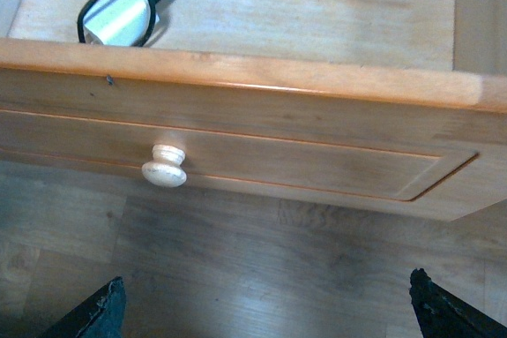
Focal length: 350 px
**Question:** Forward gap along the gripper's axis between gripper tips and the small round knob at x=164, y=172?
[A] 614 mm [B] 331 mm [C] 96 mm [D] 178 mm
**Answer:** C

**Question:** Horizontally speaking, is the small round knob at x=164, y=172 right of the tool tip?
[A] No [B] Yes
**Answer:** A

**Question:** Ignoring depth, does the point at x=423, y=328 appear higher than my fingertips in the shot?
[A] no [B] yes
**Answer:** A

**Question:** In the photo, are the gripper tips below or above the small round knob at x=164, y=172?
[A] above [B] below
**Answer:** B

